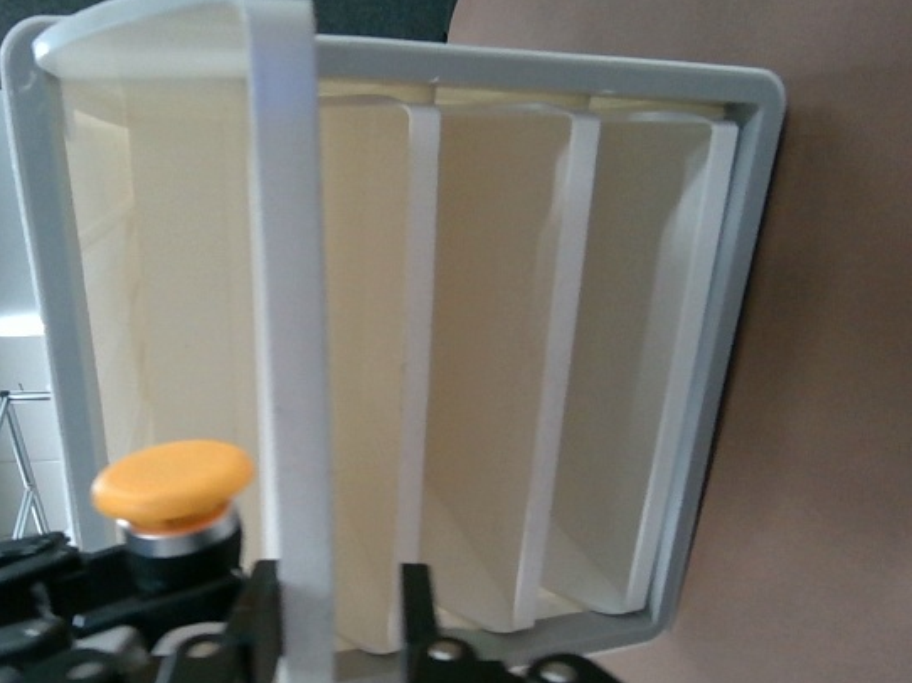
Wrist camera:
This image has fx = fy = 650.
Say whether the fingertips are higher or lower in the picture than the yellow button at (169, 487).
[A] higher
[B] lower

[B]

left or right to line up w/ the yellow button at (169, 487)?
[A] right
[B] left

[B]

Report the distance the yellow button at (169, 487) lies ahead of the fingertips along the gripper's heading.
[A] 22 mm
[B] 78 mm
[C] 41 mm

[A]

